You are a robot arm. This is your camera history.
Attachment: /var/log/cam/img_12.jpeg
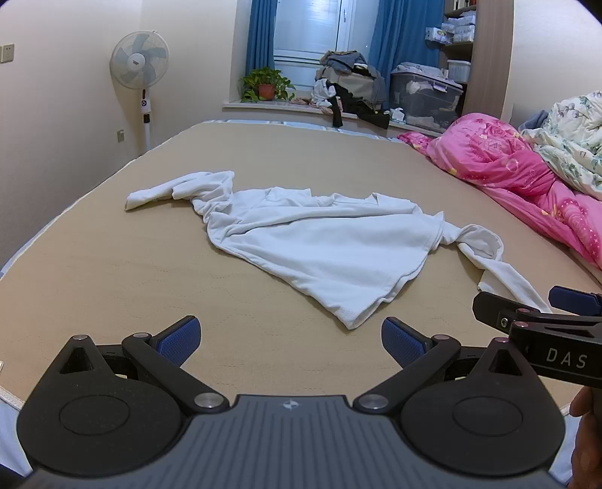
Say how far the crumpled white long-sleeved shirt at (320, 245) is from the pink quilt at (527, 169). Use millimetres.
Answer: 1025
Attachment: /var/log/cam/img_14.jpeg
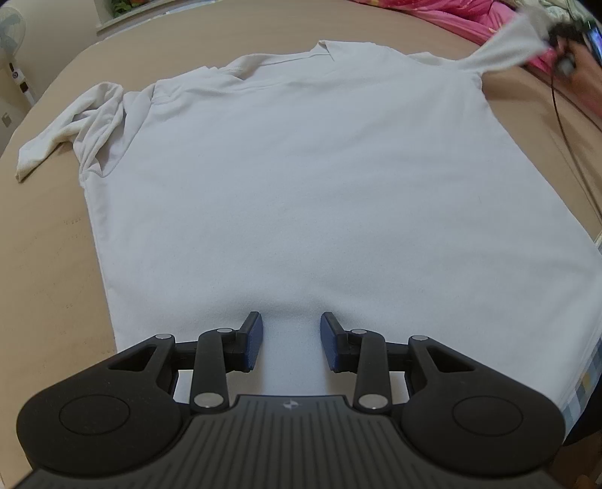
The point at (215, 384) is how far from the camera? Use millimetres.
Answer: 67
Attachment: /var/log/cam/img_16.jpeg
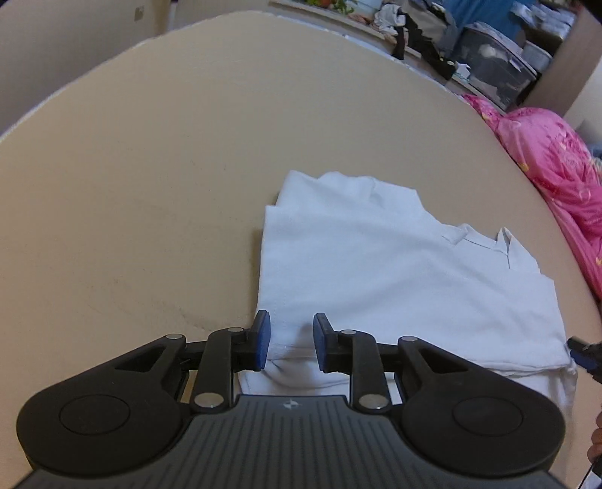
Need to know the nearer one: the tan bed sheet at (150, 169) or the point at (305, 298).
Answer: point at (305, 298)
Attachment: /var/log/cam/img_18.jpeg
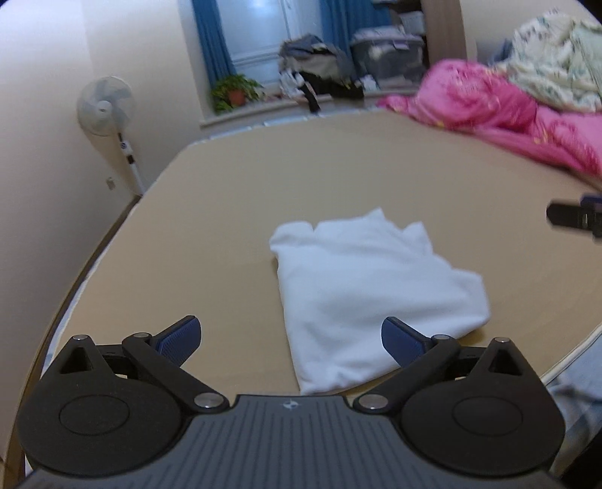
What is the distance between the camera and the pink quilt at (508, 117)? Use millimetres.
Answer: 801
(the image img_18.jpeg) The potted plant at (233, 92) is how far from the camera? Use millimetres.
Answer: 2107
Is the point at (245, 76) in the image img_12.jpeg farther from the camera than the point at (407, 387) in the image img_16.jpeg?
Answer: yep
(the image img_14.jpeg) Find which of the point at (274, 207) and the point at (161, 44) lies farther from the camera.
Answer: point at (161, 44)
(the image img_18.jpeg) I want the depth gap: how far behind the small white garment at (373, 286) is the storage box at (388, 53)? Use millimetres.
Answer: 1438
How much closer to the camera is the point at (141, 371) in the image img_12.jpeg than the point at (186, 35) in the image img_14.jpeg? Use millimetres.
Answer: 460
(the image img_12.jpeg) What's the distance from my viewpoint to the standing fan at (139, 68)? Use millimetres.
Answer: 1402
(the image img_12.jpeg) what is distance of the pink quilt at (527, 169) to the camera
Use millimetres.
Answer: 820
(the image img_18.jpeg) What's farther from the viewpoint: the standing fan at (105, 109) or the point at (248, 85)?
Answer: point at (248, 85)
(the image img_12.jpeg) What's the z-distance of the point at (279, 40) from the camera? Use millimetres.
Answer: 2171
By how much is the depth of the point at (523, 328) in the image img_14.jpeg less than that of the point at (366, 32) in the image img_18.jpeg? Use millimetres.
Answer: 1691
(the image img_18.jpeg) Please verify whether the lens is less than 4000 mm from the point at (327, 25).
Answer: yep
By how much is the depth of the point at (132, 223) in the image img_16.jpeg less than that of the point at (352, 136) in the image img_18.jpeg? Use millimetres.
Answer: 854
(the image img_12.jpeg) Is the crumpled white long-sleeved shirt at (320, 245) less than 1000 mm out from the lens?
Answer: yep
